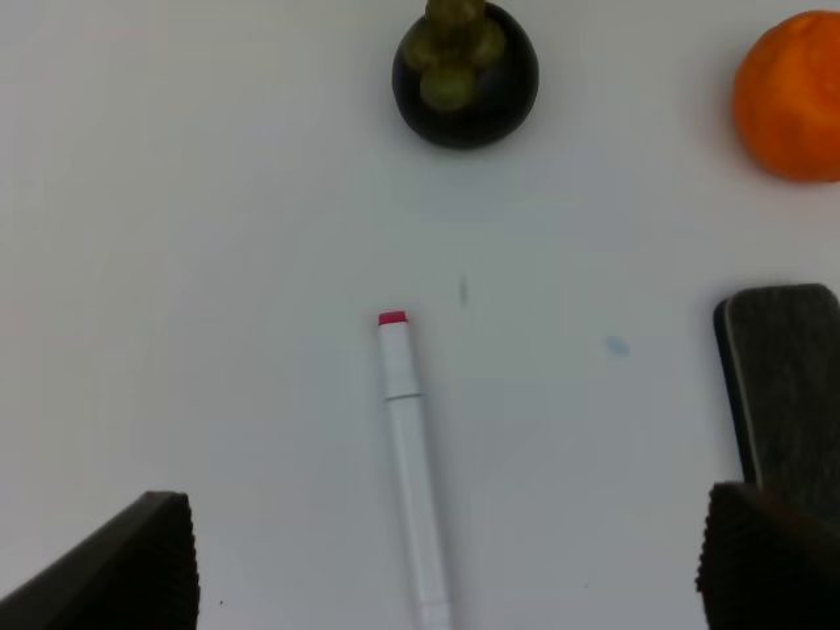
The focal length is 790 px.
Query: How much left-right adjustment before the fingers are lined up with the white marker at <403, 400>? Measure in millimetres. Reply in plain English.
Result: Looks like 11 millimeters left.
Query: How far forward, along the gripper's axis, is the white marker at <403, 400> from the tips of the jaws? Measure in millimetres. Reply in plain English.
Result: The white marker at <403, 400>: 159 millimeters.
